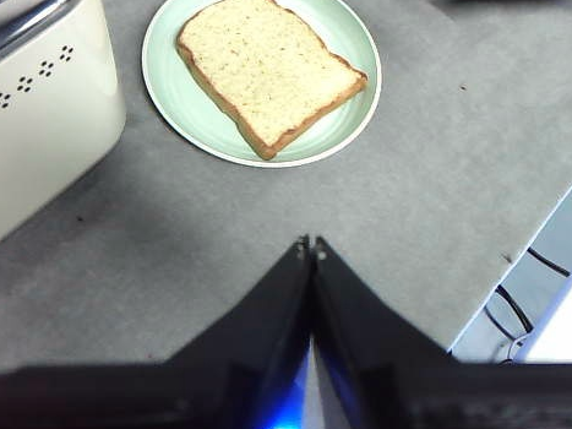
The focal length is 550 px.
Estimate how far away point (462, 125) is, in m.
0.50
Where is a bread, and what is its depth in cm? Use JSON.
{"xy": [254, 55], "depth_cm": 48.0}
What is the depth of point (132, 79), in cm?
46.7
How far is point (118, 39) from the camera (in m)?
0.48
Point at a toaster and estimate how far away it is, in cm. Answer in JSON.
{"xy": [16, 102], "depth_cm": 28.8}
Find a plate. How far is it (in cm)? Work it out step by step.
Position in the image: (176, 96)
Endpoints: (142, 68), (380, 68)
Size in pixels = 380 − 142 = 238 px
True size ≈ 20.5 cm
Depth = focal length × true size / size in pixels = 550 × 20.5 / 238 = 47.4 cm
